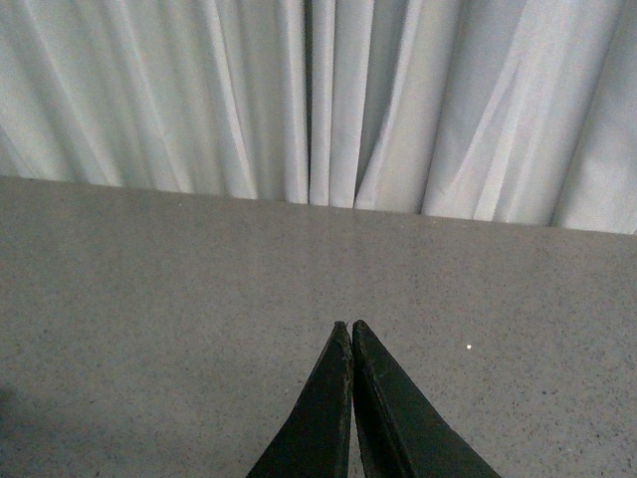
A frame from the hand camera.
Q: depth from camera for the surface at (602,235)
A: 0.541 m
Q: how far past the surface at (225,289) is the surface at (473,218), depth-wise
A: 0.107 m
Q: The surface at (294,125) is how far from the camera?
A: 0.551 m
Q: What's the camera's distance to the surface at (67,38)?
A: 0.580 m
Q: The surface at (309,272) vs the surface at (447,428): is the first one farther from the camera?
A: Yes
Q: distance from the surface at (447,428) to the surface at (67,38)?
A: 0.728 m
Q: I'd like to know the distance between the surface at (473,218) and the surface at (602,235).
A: 0.171 m
